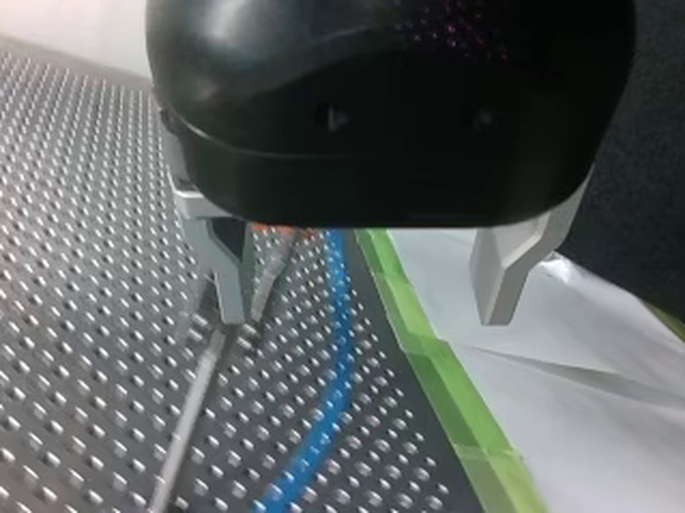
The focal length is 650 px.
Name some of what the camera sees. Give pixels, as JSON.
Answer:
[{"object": "orange-tipped clip", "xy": [284, 252]}, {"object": "blue cable", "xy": [340, 331]}]

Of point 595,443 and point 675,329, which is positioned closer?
point 595,443

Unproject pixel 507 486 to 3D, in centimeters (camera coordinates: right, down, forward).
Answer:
(10.5, 14.6, 41.6)

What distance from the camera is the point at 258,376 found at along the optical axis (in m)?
0.411

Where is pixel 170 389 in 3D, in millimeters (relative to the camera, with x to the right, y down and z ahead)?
(-99, 77, 371)

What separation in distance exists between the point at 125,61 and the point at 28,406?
2.048 feet

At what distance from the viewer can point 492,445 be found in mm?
446

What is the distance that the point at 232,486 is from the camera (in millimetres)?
332

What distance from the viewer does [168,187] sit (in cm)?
58.6

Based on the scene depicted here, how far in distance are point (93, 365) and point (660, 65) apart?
72.4cm

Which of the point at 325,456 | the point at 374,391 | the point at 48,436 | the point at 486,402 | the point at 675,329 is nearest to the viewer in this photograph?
the point at 48,436

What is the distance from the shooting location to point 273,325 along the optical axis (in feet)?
1.525

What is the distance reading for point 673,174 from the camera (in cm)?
79.6

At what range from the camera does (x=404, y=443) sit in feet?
1.353

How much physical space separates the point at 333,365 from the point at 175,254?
152 mm

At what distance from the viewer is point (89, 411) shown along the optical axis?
336mm

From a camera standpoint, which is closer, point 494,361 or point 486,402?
point 486,402

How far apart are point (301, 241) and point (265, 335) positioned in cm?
16.0
